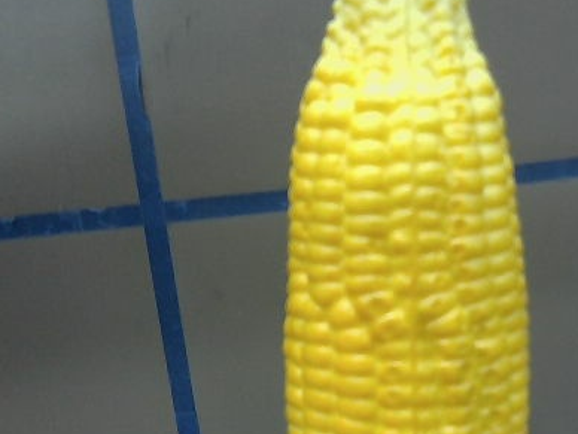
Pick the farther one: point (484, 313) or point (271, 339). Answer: The farther one is point (271, 339).
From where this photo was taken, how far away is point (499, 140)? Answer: The depth is 12.0 cm.
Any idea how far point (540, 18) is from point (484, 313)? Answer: The distance is about 23.1 cm.
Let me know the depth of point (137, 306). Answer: 31.8 cm or so.
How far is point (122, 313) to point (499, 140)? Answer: My estimate is 23.5 cm.
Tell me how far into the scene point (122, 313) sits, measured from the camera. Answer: Looks like 31.8 cm.
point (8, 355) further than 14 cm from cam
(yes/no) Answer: Yes
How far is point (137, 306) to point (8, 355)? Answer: Best guess: 6.1 cm.
